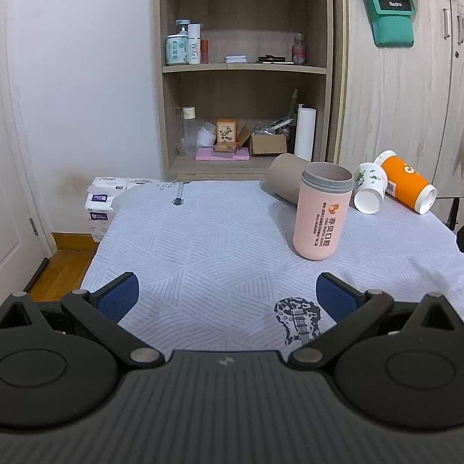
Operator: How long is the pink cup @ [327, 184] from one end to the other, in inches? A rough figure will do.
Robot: 5
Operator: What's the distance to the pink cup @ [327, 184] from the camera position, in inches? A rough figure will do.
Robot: 11
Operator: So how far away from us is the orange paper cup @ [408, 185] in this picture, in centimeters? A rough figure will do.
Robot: 44
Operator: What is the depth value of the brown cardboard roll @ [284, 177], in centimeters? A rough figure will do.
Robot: 45
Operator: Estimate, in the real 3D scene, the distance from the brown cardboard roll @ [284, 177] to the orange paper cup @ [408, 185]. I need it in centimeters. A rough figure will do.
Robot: 25
